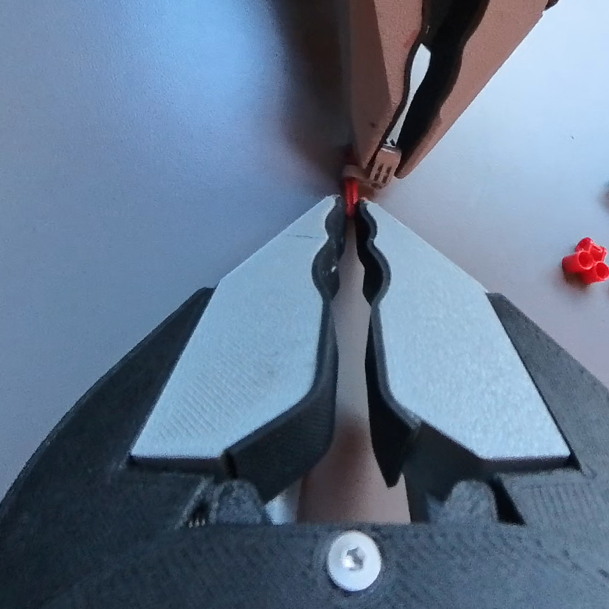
- What is the distance between the camera and point (581, 463) in meters? Use a full sentence.
- Relative to the camera, point (581, 463) sits at a depth of 0.063 m.
- In this image, which is closer: point (486, 382) or point (4, 373)? Use a full sentence.
- For point (486, 382) versus point (4, 373), closer to the camera is point (486, 382).
- How far is point (249, 358) from where the picture was taken in meters? Tell me briefly.
- From the lens, point (249, 358) is about 0.083 m away.
- Guess how far point (162, 451) is from the lens. (in meters) Tell me briefly.
- Judging by eye, point (162, 451) is 0.070 m from the camera.
- Let me know the depth of point (292, 178). (in meters) Tell me briefly.
- Looking through the camera, point (292, 178) is about 0.148 m away.
